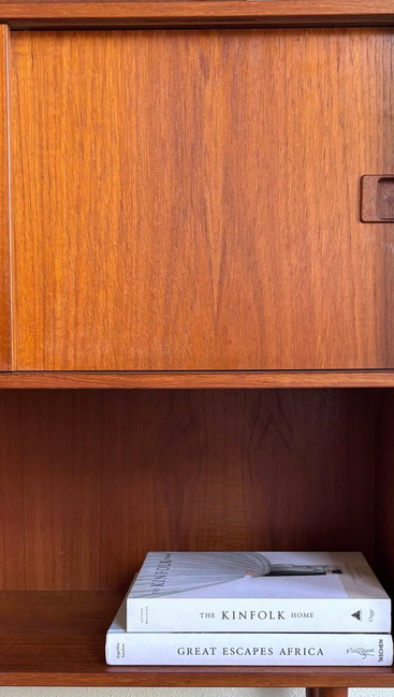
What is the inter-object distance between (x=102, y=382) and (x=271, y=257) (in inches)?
9.7

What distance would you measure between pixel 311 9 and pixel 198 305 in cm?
35

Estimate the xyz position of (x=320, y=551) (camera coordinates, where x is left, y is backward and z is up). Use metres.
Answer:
(-0.19, -1.26, -0.32)

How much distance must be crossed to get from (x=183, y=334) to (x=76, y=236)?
169 millimetres

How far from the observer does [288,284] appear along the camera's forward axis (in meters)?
0.97

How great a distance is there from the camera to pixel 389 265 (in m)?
0.97

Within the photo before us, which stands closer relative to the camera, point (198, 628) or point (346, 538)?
point (198, 628)

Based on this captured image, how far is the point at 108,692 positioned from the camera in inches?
53.0

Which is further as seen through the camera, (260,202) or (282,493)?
(282,493)

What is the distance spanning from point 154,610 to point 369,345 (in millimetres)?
418

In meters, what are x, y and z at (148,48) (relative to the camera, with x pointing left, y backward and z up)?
(0.06, -0.98, 0.34)

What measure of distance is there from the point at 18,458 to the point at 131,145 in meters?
0.56

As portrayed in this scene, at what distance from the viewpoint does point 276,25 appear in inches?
37.9

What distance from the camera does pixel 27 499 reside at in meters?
1.30

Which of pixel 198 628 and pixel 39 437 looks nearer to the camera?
pixel 198 628

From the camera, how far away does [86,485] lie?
129cm

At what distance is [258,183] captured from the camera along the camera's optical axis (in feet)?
3.20

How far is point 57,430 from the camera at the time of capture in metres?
1.30

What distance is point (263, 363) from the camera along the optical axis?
973 mm

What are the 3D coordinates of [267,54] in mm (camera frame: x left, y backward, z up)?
(-82, -967, 337)

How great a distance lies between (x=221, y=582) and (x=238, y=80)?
2.05 ft
